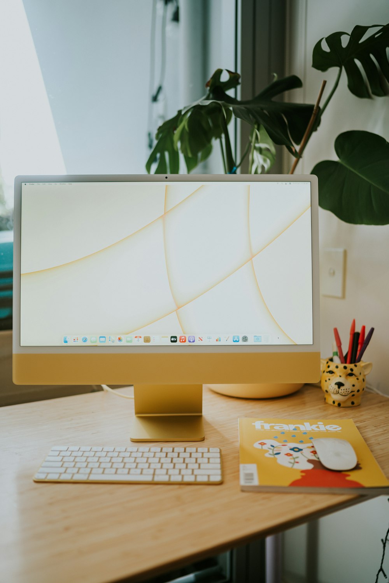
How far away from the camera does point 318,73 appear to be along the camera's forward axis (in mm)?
1228

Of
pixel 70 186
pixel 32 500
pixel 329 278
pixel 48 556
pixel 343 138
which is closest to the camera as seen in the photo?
pixel 48 556

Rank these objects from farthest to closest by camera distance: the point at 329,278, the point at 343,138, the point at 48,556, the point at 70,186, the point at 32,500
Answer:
the point at 329,278 → the point at 343,138 → the point at 70,186 → the point at 32,500 → the point at 48,556

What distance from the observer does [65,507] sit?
629mm

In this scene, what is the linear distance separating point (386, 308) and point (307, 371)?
1.20 ft

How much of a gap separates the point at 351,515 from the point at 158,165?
1.10 m

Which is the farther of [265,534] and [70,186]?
[70,186]

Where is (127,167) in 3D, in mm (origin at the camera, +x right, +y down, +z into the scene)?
(-202, -374, 1349)

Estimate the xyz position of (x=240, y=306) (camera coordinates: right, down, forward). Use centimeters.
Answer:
(8, 3, 82)

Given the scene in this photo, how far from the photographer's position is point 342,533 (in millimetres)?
1255

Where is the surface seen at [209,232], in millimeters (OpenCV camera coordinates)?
(28, -109, 826)

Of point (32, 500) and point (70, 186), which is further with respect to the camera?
point (70, 186)

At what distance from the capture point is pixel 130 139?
135 cm

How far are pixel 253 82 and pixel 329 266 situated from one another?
2.00ft

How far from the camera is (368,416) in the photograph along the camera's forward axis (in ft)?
3.06

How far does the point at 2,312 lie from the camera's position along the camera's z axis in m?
1.17

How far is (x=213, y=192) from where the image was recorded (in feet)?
2.71

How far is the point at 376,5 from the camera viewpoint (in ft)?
3.46

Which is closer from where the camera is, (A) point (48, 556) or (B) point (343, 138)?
(A) point (48, 556)

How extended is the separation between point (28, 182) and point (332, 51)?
2.44 feet

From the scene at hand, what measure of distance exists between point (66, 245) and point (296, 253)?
0.42m

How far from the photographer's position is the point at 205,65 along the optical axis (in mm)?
1458

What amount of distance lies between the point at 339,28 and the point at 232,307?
2.77 feet
